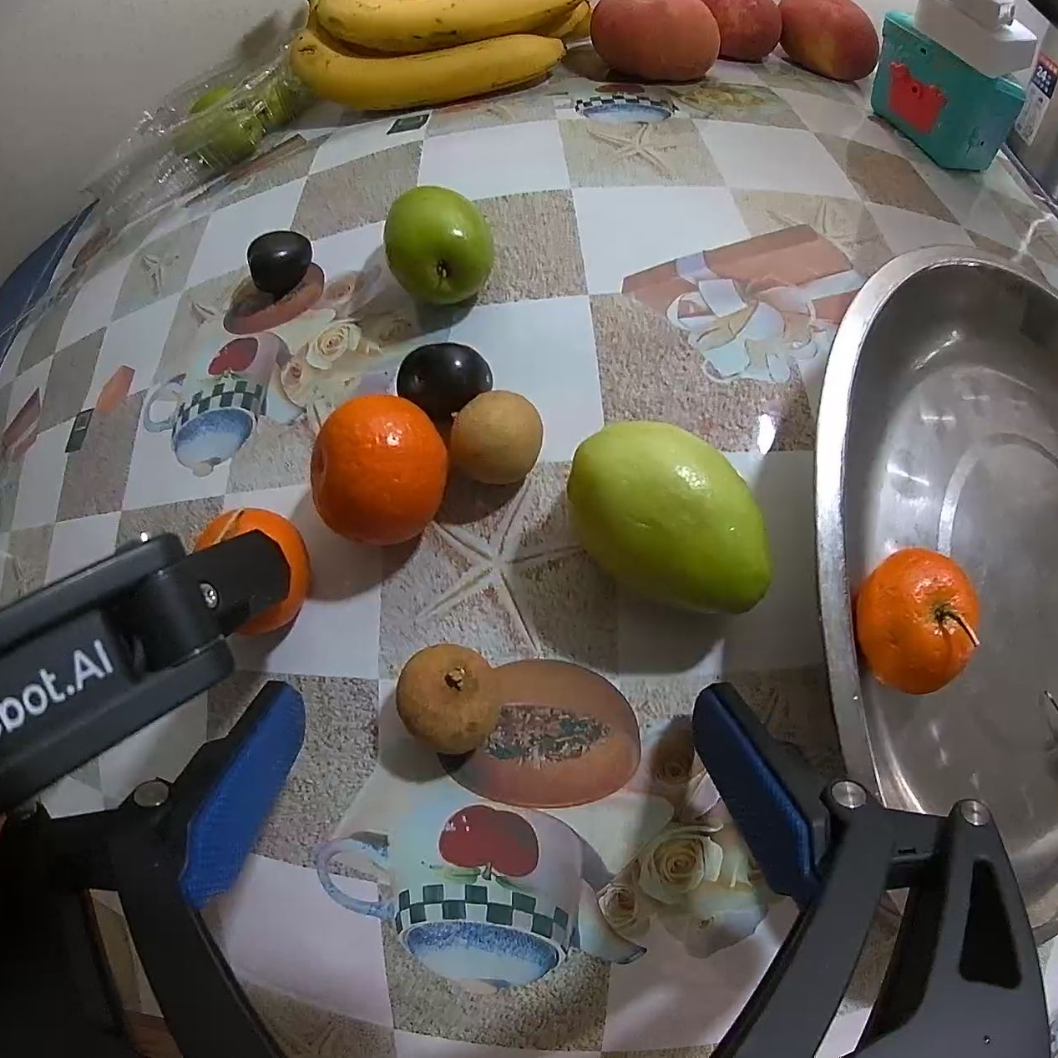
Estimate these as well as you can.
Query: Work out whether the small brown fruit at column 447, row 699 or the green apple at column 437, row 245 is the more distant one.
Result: It's the green apple.
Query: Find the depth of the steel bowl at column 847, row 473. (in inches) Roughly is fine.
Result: The depth is 4in.
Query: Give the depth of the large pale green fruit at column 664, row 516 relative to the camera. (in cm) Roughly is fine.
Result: Close to 10cm.
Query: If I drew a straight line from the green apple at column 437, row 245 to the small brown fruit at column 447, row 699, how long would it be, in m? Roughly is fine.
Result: Approximately 0.13m.
